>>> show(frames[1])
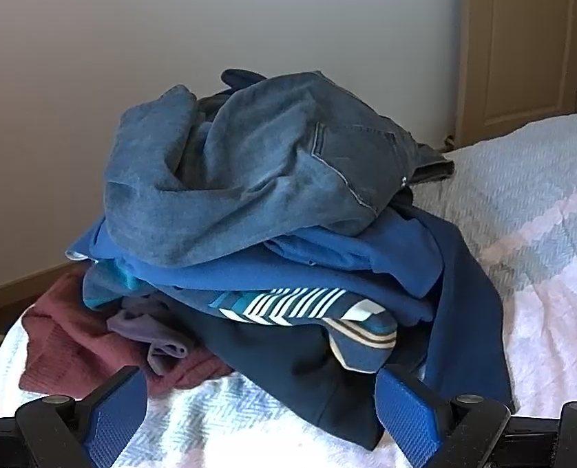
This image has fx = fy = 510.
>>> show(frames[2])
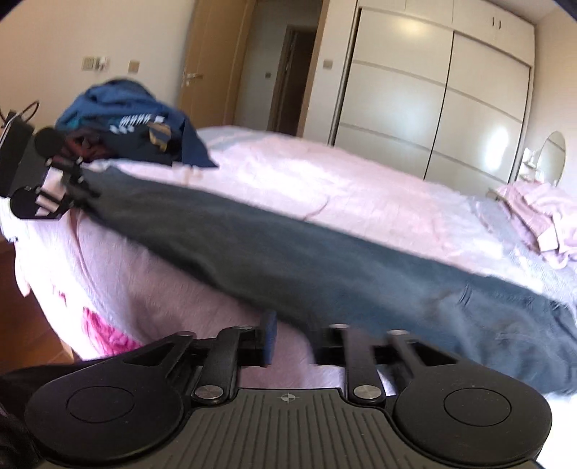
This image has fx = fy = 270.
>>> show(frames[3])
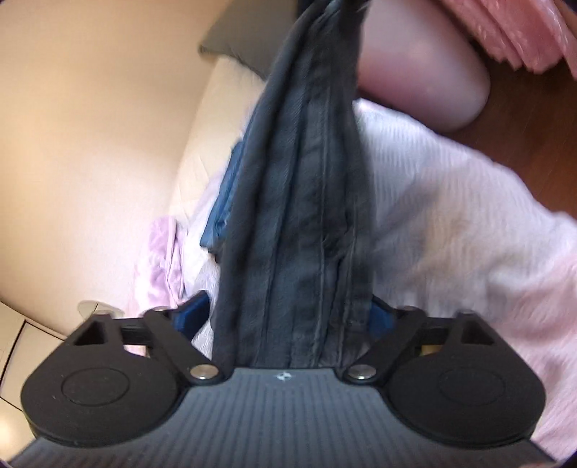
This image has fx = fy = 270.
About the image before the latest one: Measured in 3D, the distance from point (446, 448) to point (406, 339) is 49 mm.
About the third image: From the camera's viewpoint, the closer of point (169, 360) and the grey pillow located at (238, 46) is point (169, 360).
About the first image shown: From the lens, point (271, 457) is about 483 mm away.
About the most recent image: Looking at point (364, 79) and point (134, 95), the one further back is point (134, 95).
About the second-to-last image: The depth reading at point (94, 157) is 507 mm.
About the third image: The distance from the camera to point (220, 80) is 754 mm.
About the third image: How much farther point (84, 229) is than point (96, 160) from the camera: 180 mm.
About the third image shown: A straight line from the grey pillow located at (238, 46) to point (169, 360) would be 905 mm long.
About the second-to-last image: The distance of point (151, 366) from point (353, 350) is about 60 mm.
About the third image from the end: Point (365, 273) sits 517 mm from the camera.
